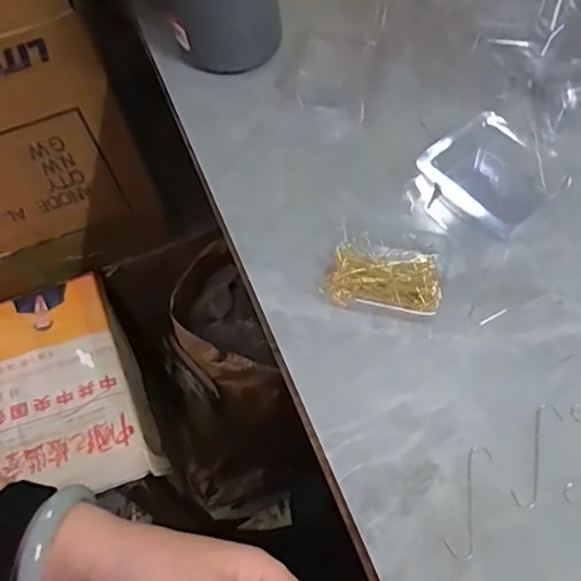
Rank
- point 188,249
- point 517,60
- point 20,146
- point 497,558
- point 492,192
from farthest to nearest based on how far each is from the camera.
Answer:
point 188,249 > point 20,146 > point 517,60 > point 492,192 > point 497,558

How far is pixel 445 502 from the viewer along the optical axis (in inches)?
11.71

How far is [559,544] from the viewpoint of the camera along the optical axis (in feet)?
0.91

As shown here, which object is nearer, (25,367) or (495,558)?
(495,558)

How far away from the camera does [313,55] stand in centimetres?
50.5

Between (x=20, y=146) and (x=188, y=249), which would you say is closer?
(x=20, y=146)

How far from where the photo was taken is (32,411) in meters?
0.66

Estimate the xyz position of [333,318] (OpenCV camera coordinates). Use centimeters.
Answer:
(2.8, 1.9, 37.1)

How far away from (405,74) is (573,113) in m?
0.13

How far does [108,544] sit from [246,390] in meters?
0.45

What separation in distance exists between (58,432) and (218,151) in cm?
36.5

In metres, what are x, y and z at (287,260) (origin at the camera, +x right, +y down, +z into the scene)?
(0.000, -0.017, 0.397)

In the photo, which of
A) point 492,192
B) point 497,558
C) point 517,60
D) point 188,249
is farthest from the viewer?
point 188,249

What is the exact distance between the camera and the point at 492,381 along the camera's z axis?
332mm

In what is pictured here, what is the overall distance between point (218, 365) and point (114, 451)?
0.15m

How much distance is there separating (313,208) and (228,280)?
39.5 centimetres

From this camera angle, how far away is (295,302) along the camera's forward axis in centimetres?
37.8

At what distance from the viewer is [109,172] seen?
866 mm

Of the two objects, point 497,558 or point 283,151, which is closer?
point 497,558

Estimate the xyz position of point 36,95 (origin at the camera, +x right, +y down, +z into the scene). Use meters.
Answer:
(-0.237, -0.179, 0.633)

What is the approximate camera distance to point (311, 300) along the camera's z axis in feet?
1.24

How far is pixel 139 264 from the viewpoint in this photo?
0.85m

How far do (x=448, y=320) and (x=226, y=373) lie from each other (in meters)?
0.41
